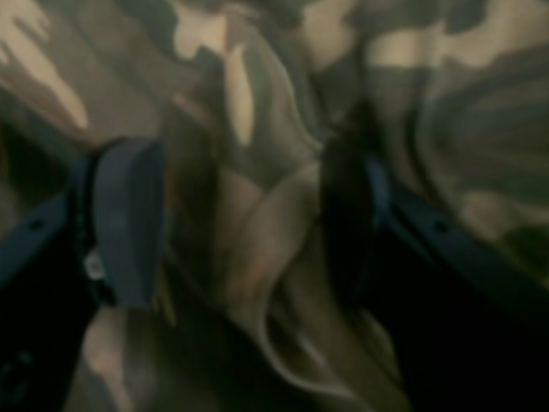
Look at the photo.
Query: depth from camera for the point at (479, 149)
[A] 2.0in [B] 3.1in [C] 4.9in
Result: [C]
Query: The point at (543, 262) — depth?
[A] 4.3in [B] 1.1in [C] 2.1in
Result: [A]
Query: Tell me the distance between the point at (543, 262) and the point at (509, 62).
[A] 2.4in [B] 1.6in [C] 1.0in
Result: [A]
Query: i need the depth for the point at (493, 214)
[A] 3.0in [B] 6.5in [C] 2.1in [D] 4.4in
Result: [D]
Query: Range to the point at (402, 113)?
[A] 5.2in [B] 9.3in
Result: [A]
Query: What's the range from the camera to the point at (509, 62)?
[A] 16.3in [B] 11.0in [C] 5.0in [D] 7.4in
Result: [C]
